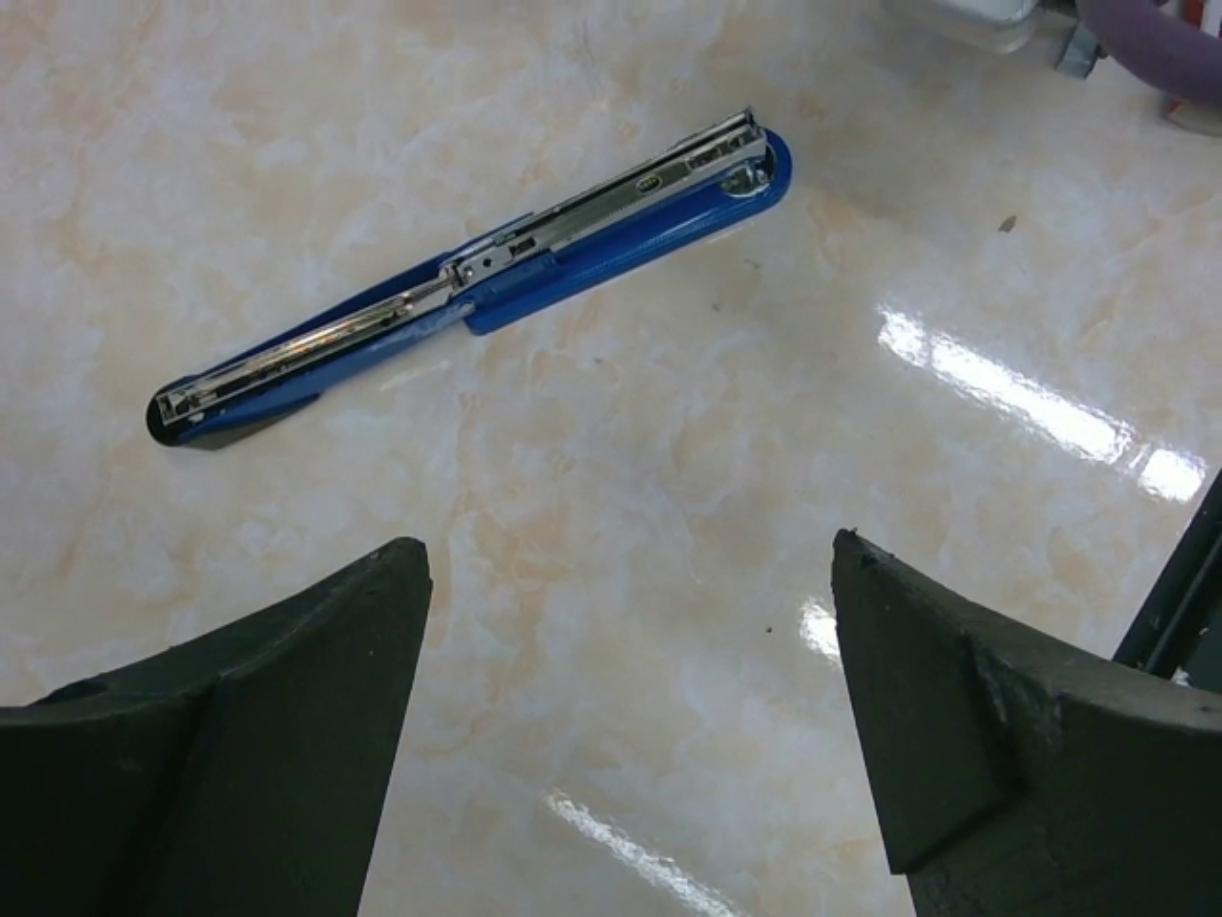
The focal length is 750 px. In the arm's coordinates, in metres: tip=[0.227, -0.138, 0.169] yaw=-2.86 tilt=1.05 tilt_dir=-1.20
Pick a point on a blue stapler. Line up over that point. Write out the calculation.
Blue stapler: pixel (728, 172)
Going straight down, the gripper lands at: (688, 572)
Gap right in the image ≈ 0.020 m
Gap up in the image ≈ 0.156 m
Image right, in the arm's axes = (cos(yaw), sin(yaw)) = (cos(-2.86), sin(-2.86)) = (-0.961, -0.278)
Image up, in the arm's axes = (-sin(yaw), cos(yaw)) = (0.278, -0.961)
Move = gap right × image right + gap up × image up = 0.020 × (-0.961, -0.278) + 0.156 × (0.278, -0.961) = (0.024, -0.155) m
Target = tip + move = (0.227, -0.138) + (0.024, -0.155) = (0.251, -0.293) m
Length of the move = √(0.024² + (-0.155)²) = 0.157 m
Already lined up (within 0.02 m)? 0.157 ≥ 0.02, so no
